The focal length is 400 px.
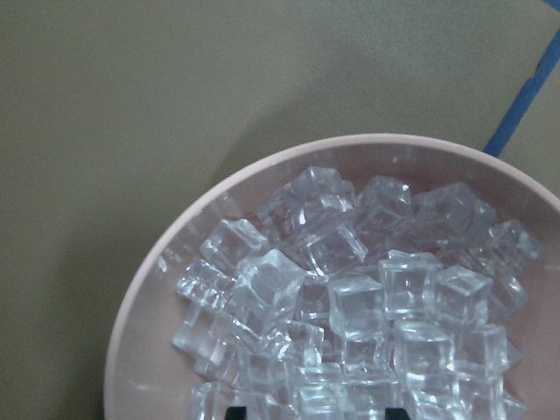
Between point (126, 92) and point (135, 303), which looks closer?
point (135, 303)

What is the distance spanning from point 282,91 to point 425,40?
3.47 inches

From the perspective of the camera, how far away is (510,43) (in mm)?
236

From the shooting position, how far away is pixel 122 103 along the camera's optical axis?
0.772 feet

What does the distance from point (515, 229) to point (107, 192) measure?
0.708 feet

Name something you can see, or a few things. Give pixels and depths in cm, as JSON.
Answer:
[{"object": "pink bowl", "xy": [175, 235], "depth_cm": 14.4}]

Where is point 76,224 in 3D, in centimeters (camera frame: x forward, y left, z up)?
(24.2, 12.2, -0.9)

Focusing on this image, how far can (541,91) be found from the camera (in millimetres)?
239

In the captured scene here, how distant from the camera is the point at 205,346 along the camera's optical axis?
0.656 ft

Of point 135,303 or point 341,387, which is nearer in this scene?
point 135,303

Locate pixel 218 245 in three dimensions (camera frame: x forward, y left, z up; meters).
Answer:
(0.187, 0.029, -0.017)

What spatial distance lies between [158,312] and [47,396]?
13.6 cm

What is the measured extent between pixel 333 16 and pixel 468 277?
0.160 metres

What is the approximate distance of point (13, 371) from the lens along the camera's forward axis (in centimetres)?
25.0

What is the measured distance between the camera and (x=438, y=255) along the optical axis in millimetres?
194

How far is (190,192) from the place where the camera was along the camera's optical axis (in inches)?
9.49

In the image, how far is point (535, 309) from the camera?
192 mm

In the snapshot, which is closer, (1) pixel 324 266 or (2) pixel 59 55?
(1) pixel 324 266
